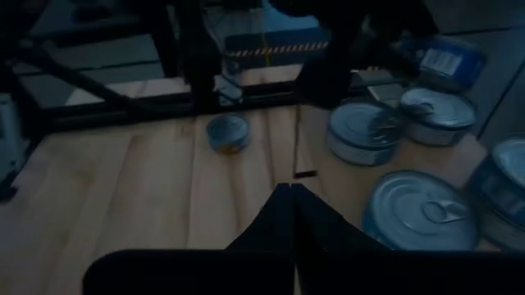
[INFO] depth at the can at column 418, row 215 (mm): 216
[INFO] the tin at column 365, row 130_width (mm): 80
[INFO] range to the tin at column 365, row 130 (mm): 288
